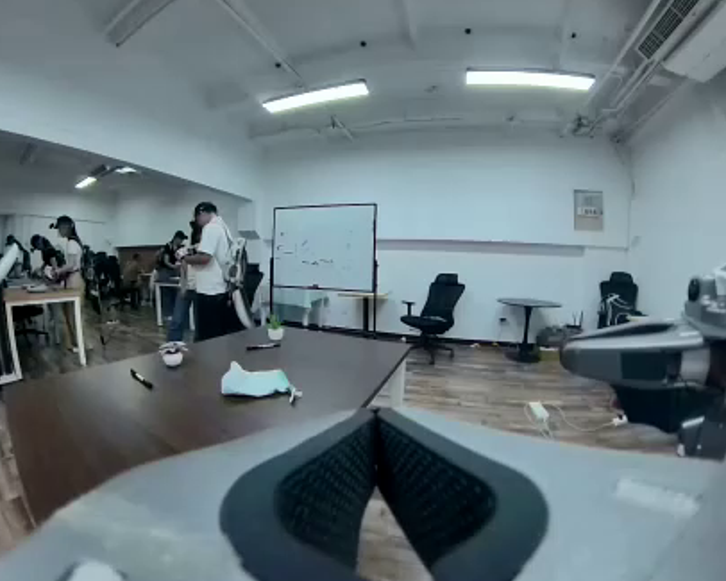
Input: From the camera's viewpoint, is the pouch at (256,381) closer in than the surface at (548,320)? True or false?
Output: true
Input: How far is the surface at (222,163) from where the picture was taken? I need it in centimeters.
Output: 332
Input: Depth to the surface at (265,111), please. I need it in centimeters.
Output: 322
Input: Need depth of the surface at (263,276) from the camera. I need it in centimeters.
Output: 400
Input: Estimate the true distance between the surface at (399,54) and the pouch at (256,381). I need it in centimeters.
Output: 314
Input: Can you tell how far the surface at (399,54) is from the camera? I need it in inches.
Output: 86
